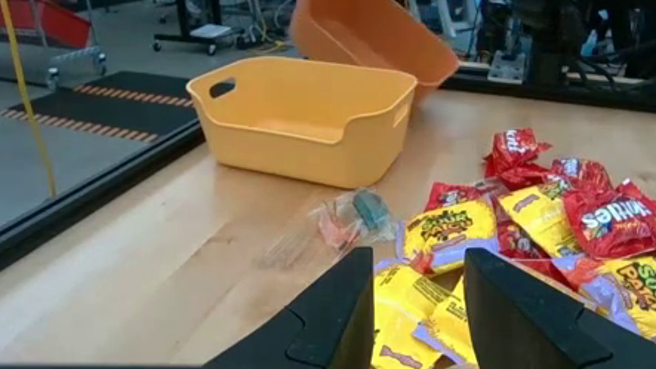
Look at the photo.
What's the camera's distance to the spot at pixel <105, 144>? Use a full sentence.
From the viewpoint of this photo, the spot at pixel <105, 144> is 2.757 m away.
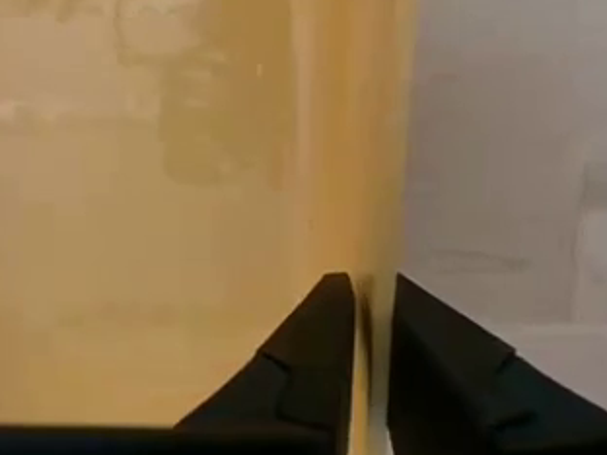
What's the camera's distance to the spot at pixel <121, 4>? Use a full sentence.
From the viewpoint of this photo, the spot at pixel <121, 4> is 0.153 m away.
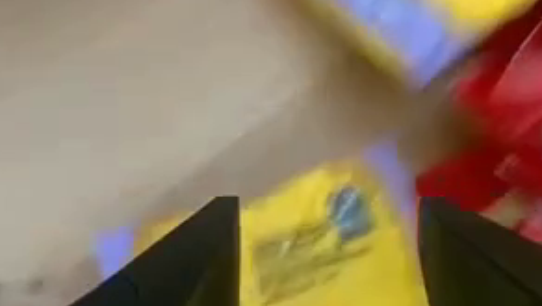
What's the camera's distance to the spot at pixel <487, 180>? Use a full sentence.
From the viewpoint of this photo, the spot at pixel <487, 180> is 0.152 m away.
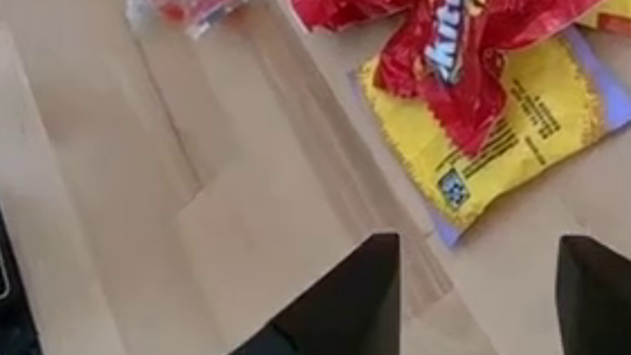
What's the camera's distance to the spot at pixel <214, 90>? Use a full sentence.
From the viewpoint of this photo, the spot at pixel <214, 90> is 0.329 m away.
